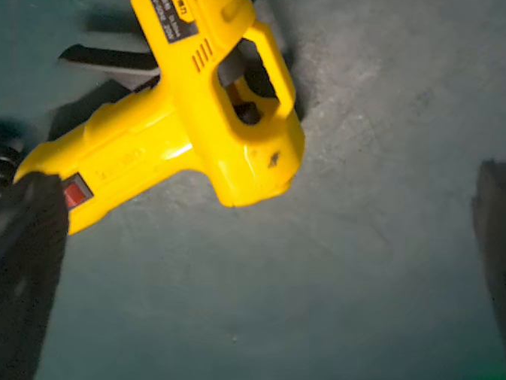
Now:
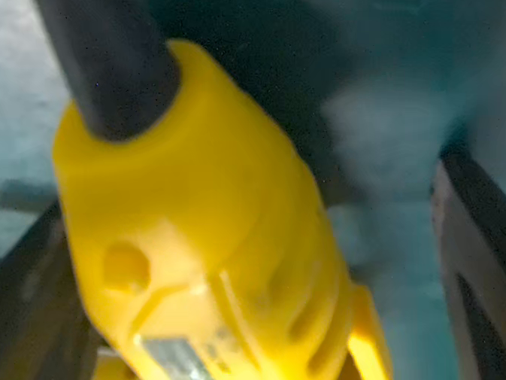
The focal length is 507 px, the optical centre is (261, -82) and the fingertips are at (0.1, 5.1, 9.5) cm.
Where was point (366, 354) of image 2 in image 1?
[263, 45]
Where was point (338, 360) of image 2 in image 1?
[241, 26]
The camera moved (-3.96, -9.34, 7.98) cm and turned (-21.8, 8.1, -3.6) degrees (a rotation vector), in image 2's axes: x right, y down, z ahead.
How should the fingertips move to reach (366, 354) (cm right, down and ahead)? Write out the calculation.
In image 1: (263, 45)
Lens distortion: small
Without the rotation = (263, 45) rotated by (21.8, -8.1, 3.6) degrees = (189, -153)
Parallax in y = -153 - 354 = -507 px
Pixels from centre = -153 - (-82) = -71 px
Depth = (focal length · move down - pixels from centre · move ahead) / parallax = (507 · (-9.34) - (-71) · 7.98) / (-507) = (-4735.38 - (-566.58)) / (-507) = -4168.8 / (-507) = 8.2 cm
Right of the camera ≈ 1.7 cm
Down from the camera ≈ 6.6 cm
From the fingertips = (right, down, depth) - fingertips = (1.7, 6.6, 8.2) - (0.1, 5.1, 9.5) = (1.6, 1.5, -1.3) cm
Would closing now pinch that exact spot? yes
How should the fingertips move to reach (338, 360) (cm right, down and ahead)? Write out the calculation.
In image 1: (241, 26)
Lens distortion: small
Without the rotation = (241, 26) rotated by (21.8, -8.1, 3.6) degrees = (167, -173)
Parallax in y = -173 - 360 = -533 px
Pixels from centre = -173 - (-82) = -91 px
Depth = (focal length · move down - pixels from centre · move ahead) / parallax = (507 · (-9.34) - (-91) · 7.98) / (-533) = (-4735.38 - (-726.18)) / (-533) = -4009.2 / (-533) = 7.5 cm
Right of the camera ≈ 1.2 cm
Down from the camera ≈ 6.1 cm
From the fingertips = (right, down, depth) - fingertips = (1.2, 6.1, 7.5) - (0.1, 5.1, 9.5) = (1.1, 1.0, -2.0) cm
Would closing now pinch that exact spot? yes
